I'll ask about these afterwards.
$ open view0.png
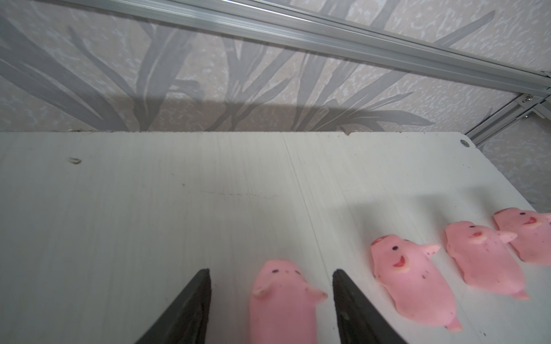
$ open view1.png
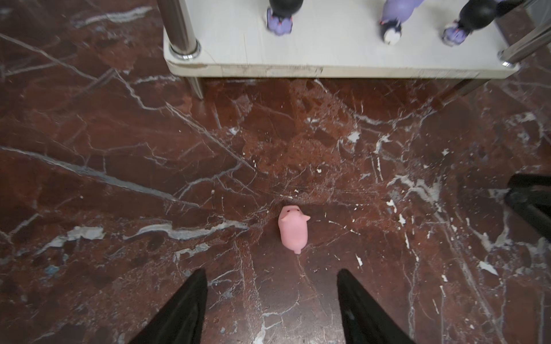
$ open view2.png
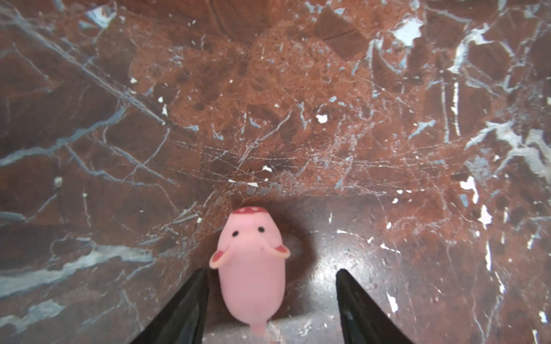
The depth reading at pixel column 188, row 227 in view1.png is 8.3 inches.
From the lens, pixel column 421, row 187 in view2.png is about 4.8 inches away.
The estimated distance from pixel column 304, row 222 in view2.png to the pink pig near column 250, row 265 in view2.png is 1.6 inches.
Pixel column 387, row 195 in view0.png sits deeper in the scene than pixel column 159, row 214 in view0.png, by 2.1 inches.
